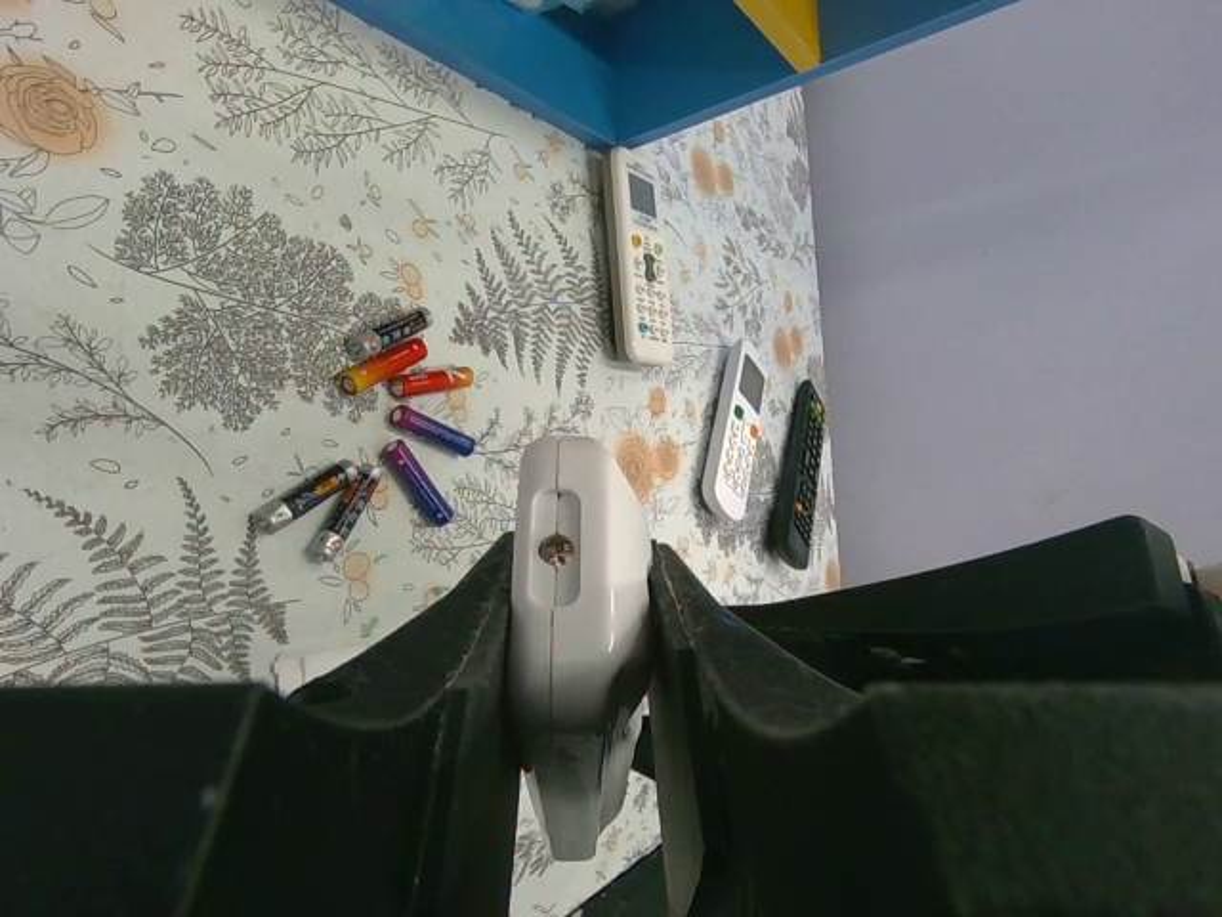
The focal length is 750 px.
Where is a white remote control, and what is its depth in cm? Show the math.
Position in the image: (634, 224)
Endpoints: (629, 150), (646, 364)
Apparent size = sqrt((646 - 629)^2 + (364 - 150)^2) = 215 px
Real size: about 13.1 cm
Distance from the camera = focal length * real size / apparent size = 750 * 13.1 / 215 = 45.7 cm
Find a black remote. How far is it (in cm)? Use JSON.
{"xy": [791, 524], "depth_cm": 61.9}
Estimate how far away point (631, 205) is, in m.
0.452
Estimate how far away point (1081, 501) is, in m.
0.686
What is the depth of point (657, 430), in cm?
50.2
